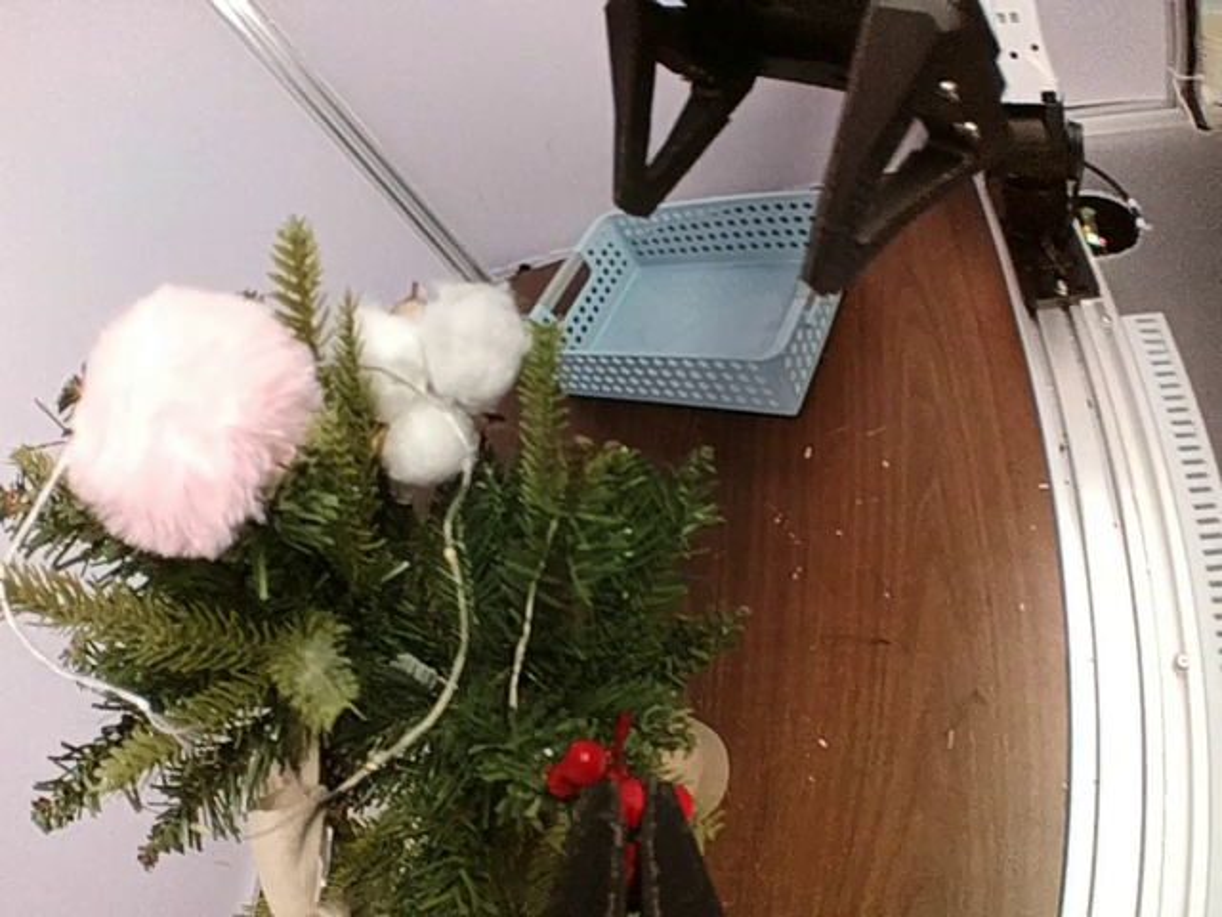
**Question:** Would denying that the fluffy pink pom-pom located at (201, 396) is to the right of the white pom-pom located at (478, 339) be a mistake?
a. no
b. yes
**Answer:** a

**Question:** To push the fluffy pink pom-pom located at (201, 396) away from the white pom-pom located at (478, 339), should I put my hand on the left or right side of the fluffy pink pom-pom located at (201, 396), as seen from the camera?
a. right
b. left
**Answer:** a

